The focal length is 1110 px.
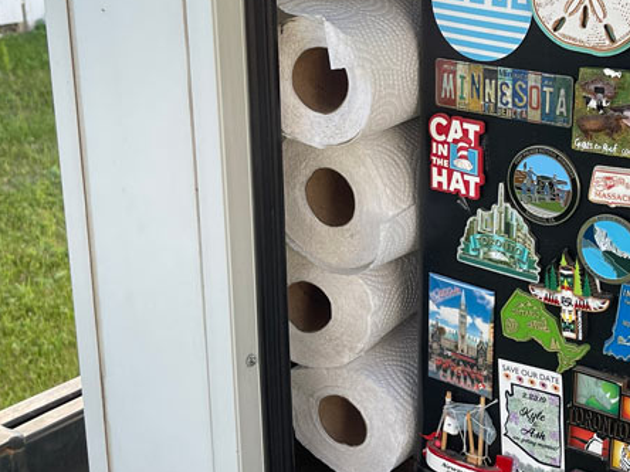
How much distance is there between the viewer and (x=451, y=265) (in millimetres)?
1026

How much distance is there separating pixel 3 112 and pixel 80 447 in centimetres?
306

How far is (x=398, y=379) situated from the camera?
1.14 meters

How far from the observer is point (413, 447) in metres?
1.16

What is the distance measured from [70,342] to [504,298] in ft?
7.73

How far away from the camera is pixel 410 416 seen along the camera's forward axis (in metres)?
1.13

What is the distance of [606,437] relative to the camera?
3.11 ft

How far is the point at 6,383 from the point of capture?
2984 mm

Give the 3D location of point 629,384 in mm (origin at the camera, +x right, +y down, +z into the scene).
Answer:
(263, 125, 923)

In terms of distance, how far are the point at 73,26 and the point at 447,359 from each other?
47 centimetres

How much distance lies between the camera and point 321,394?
117cm

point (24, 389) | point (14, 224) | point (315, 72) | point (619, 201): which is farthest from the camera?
point (14, 224)

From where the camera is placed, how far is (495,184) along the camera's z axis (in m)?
0.96

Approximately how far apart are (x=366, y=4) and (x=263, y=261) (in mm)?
254

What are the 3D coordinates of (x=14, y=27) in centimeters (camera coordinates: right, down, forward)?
(-140, -98, 527)

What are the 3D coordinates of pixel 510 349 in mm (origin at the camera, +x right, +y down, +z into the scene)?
(176, 103, 1000)

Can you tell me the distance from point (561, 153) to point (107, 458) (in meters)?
0.58

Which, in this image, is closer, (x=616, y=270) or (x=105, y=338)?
(x=616, y=270)

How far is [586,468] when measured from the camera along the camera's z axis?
3.20ft

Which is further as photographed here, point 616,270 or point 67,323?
point 67,323

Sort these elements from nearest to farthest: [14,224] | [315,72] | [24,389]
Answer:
1. [315,72]
2. [24,389]
3. [14,224]

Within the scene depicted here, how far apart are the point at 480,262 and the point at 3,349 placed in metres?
2.36
